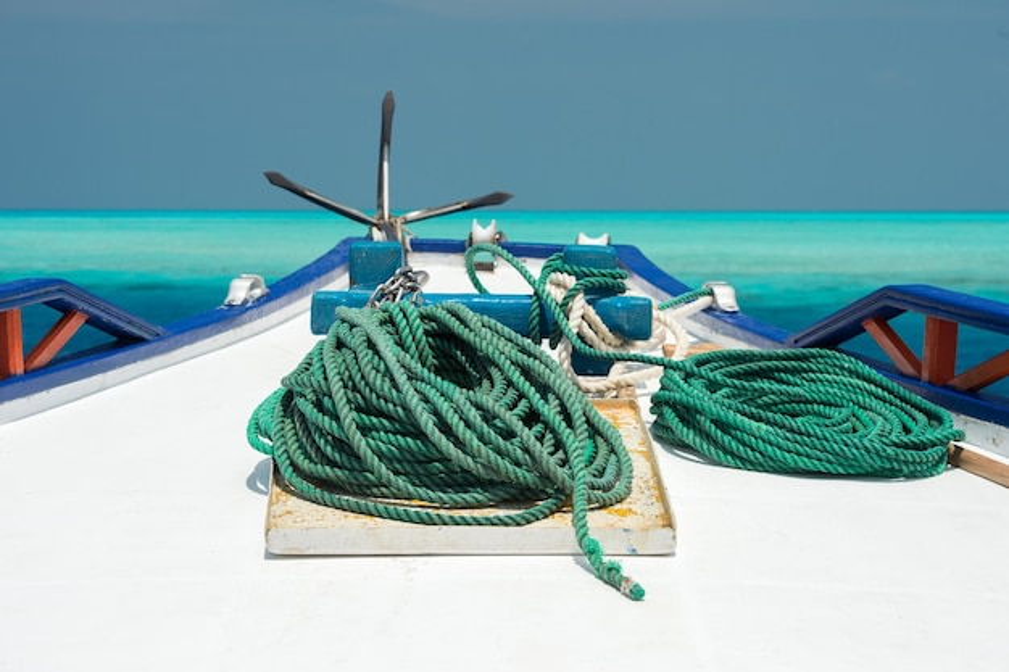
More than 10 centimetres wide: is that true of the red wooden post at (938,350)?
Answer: no
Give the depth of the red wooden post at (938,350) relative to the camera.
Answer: About 324.7 centimetres.
